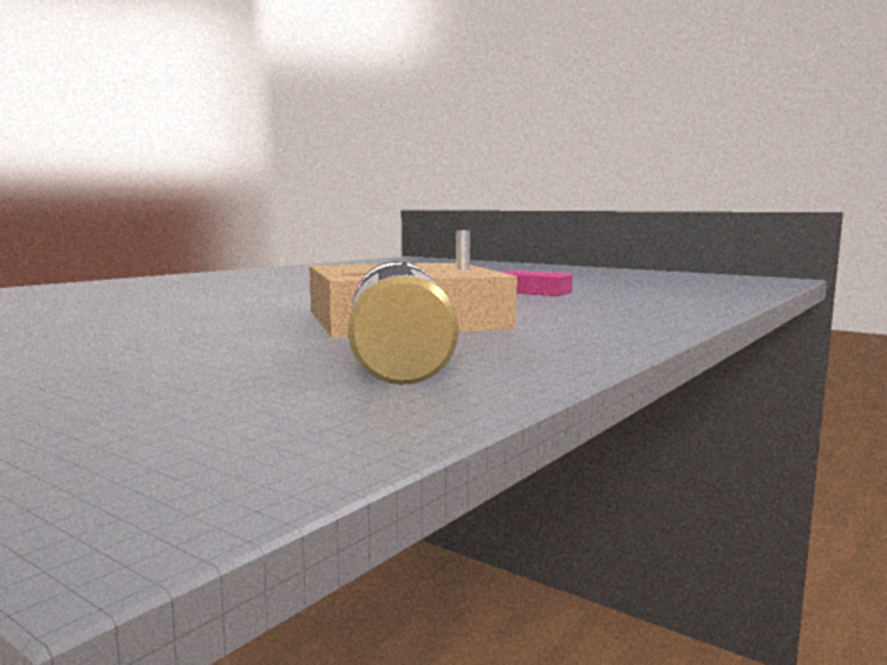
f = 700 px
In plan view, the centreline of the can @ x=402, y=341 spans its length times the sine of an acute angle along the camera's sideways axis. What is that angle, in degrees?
6
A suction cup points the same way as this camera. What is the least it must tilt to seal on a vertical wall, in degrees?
10
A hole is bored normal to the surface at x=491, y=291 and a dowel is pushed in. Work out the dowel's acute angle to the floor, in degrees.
0
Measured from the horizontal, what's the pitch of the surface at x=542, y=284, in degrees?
90
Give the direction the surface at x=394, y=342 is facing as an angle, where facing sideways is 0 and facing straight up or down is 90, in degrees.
0
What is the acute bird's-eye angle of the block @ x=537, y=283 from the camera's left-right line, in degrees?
32
